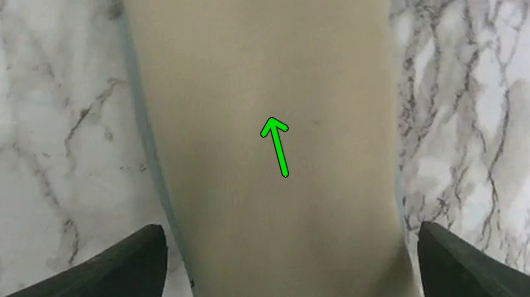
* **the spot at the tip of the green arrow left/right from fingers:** 0.4 cm left
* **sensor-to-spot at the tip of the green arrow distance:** 12.1 cm
